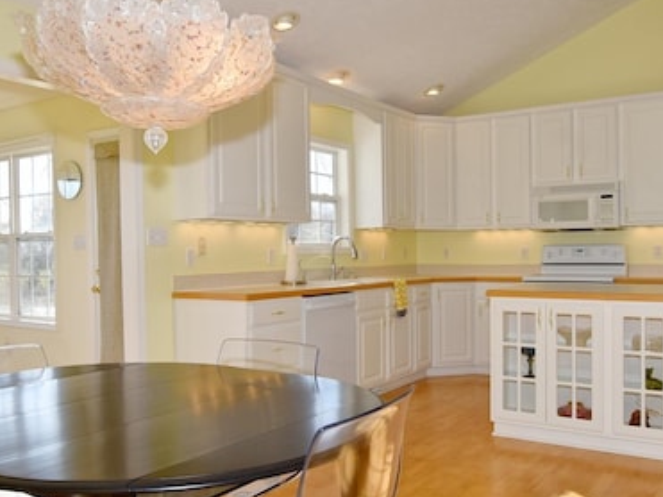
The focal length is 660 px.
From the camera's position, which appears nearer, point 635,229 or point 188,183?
point 188,183

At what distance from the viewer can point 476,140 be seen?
590cm

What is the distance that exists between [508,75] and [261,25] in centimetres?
442

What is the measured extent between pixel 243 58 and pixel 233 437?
1187 millimetres

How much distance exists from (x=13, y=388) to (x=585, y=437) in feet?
9.54

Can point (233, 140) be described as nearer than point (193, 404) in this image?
No

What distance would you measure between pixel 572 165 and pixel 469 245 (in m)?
1.27

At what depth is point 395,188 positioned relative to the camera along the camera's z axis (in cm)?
573

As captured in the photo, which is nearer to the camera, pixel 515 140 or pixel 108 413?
pixel 108 413

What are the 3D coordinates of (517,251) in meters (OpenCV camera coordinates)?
(1.70, 0.02, 5.99)

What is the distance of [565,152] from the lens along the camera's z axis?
547cm

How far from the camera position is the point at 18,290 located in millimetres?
5791

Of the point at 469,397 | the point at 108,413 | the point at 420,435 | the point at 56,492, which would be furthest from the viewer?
the point at 469,397

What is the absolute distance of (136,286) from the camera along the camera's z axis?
383 centimetres

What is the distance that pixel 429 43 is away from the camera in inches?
197

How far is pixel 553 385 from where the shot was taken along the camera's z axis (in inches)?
145

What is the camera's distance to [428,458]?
3.54m

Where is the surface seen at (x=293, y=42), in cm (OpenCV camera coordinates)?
(-24, -135, 437)

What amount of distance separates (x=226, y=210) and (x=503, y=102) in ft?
10.6

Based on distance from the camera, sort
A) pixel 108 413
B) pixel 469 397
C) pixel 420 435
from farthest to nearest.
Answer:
pixel 469 397, pixel 420 435, pixel 108 413

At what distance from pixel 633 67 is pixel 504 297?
9.49ft

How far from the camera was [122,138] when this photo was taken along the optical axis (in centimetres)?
391

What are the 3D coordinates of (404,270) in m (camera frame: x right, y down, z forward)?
(0.71, 0.21, 6.33)
